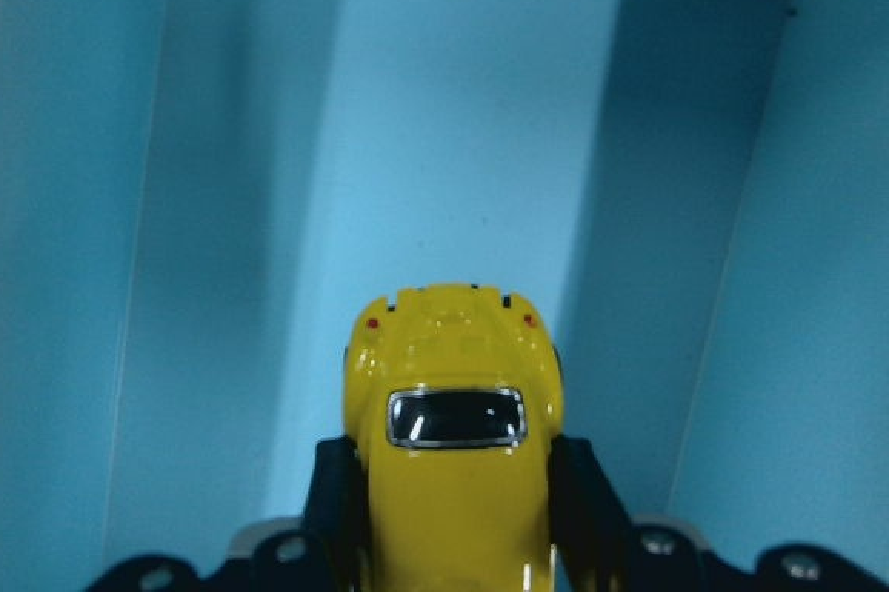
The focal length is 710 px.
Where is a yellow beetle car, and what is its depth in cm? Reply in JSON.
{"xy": [452, 411], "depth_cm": 13.6}
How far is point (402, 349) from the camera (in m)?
0.144
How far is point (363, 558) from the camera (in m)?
0.135
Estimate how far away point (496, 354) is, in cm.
14.4
